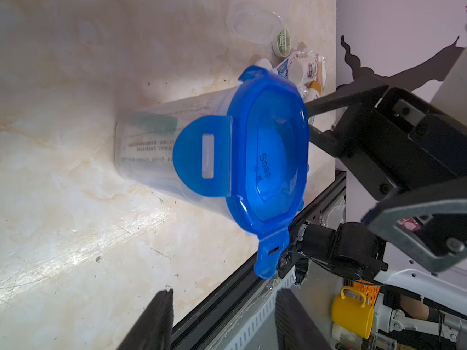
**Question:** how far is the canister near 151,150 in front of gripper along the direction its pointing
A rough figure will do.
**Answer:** 0.09 metres

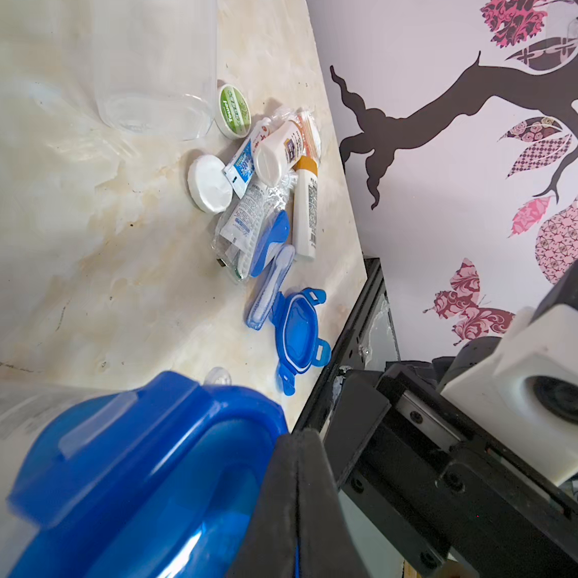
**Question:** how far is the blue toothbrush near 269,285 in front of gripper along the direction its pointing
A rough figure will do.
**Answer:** 0.23 metres

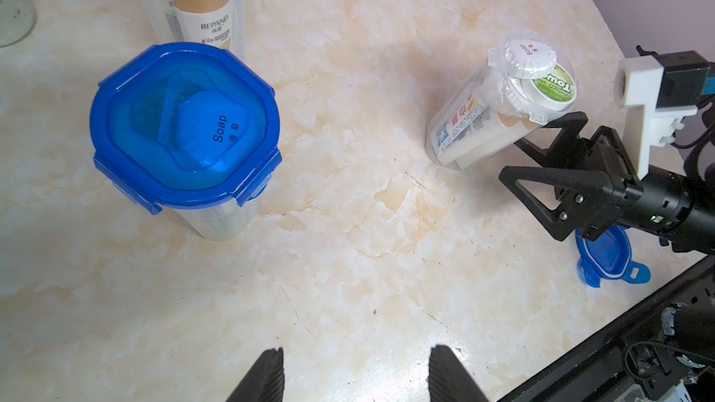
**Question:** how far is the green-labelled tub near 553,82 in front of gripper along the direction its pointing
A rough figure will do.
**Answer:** 0.20 metres

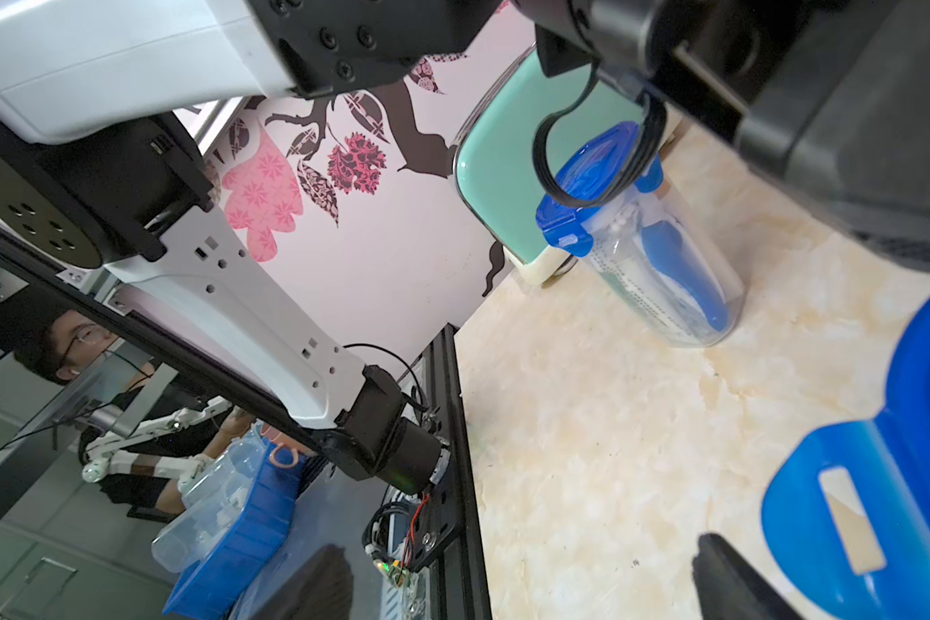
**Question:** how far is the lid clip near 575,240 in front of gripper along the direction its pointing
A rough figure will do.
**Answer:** 0.20 metres

